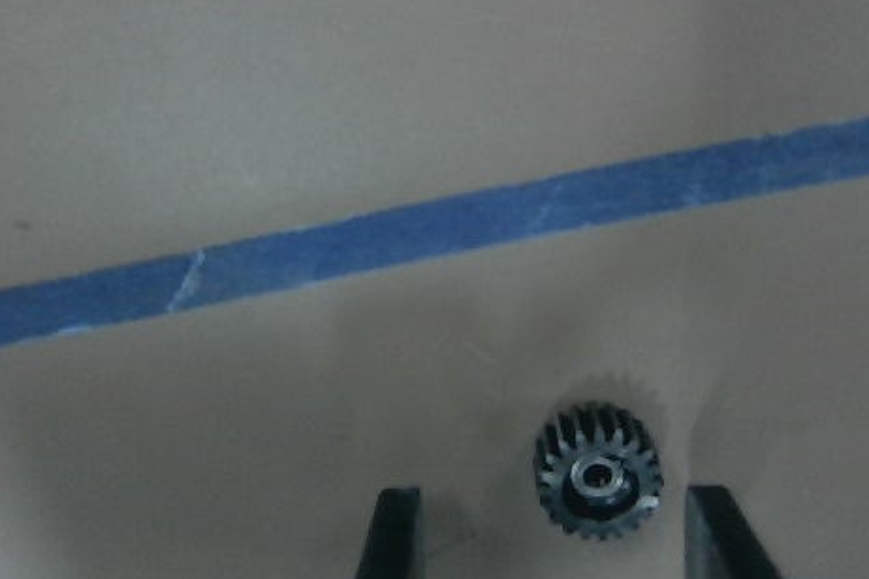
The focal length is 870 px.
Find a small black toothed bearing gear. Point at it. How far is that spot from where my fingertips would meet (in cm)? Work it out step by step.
Where the fingertips would meet: pixel (552, 535), depth ~ 16.0 cm
Small black toothed bearing gear: pixel (599, 478), depth ~ 15.7 cm
Ahead = object depth - fingertip depth = 15.7 - 16.0 = -0.3 cm
Right of the fingertips ~ 0.8 cm
Down from the fingertips ~ -1.1 cm
Distance = sqrt(ahead**2 + right**2 + down**2) = sqrt((-0.3)**2 + 0.8**2 + (-1.1)**2) = 1.4 cm
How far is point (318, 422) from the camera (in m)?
0.16
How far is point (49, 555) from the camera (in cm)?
16.3
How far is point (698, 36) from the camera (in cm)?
14.1
